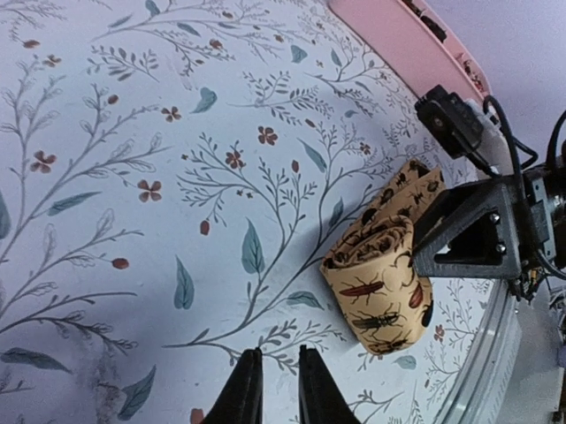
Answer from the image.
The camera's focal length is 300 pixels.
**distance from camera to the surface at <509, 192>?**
It's about 15.3 centimeters away.

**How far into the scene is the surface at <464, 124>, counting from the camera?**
17.8 centimeters, roughly.

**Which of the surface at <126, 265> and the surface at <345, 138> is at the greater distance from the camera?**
The surface at <345, 138> lies farther out.

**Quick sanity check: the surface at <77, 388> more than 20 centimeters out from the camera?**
No

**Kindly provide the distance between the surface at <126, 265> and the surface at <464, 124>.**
roughly 22.5 centimeters

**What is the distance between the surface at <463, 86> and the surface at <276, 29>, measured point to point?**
26.6 centimeters

